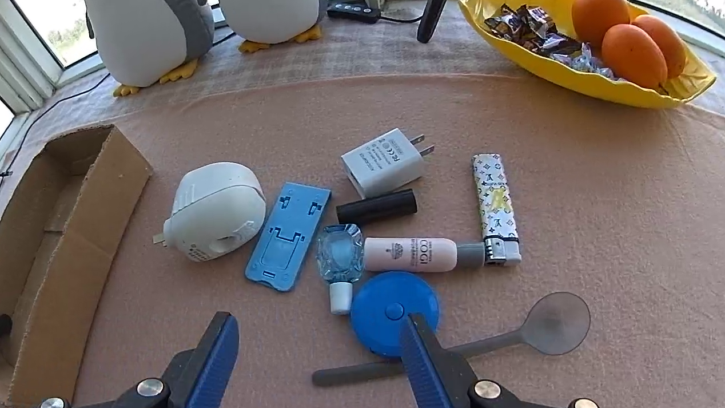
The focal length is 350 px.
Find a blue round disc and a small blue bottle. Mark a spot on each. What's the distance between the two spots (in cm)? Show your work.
Blue round disc: pixel (384, 301), depth ≈ 19.1 cm
Small blue bottle: pixel (339, 245), depth ≈ 21.4 cm
Offset in the image plane ≈ 3.9 cm
Depth offset = 21.4 − 19.1 = 2.3 cm
Distance = √(offset in the image plane² + depth offset²) = √(3.9² + 2.3²) = 4.5 cm
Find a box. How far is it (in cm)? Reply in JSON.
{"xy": [41, 245], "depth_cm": 31.9}
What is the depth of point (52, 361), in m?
0.199
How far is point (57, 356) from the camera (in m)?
0.205
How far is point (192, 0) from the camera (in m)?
0.355
